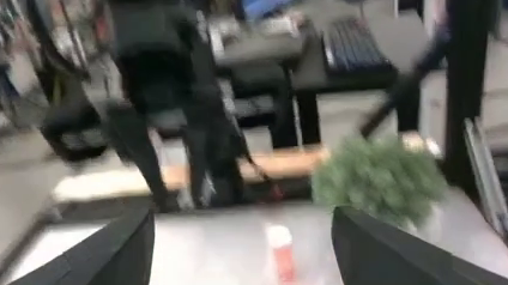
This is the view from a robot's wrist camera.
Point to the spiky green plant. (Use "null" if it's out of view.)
(376, 179)

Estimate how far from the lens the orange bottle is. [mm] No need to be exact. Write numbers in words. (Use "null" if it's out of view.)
Four hundred eighty-two millimetres

